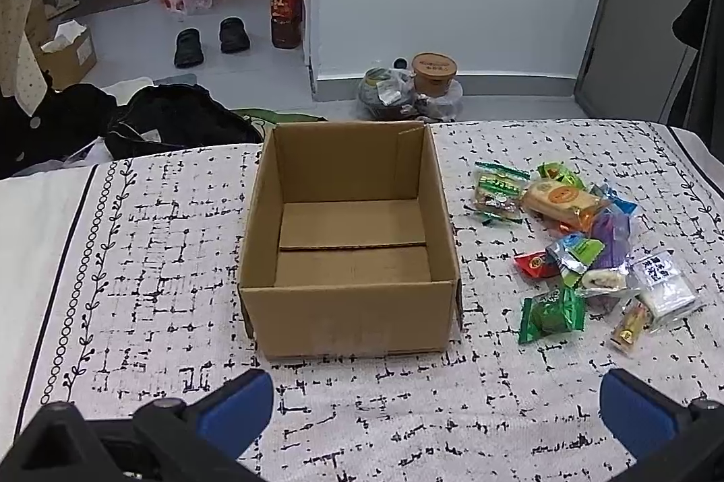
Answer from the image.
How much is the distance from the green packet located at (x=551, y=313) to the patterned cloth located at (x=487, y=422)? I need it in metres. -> 0.115
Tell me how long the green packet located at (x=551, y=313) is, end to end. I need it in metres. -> 0.057
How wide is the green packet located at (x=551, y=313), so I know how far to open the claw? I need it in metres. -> 0.036
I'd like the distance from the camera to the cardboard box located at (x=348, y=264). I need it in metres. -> 0.470
